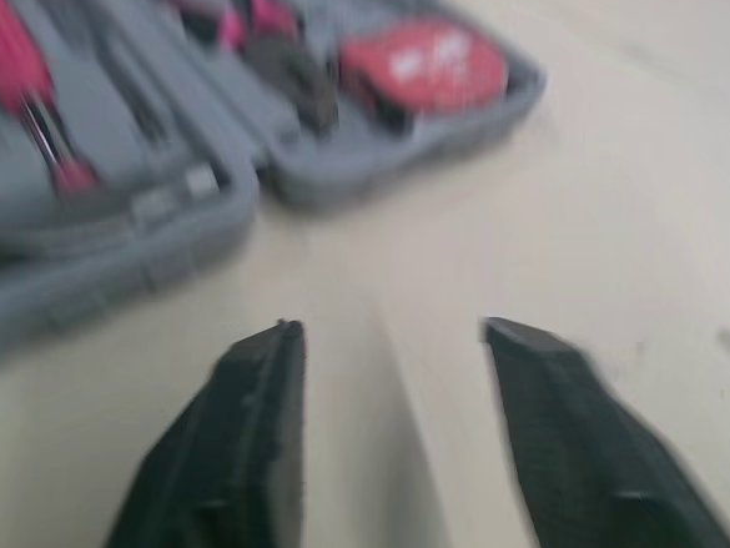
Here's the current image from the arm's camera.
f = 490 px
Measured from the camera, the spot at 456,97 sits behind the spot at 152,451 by 0.116m.
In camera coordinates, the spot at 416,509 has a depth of 0.104m.
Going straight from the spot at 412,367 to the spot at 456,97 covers 0.105m.
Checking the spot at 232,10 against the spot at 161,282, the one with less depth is the spot at 161,282.
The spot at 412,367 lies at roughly 0.124m from the camera.
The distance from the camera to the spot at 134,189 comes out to 0.133m.
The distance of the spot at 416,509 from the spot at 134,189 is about 0.107m.
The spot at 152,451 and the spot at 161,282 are 0.081m apart.
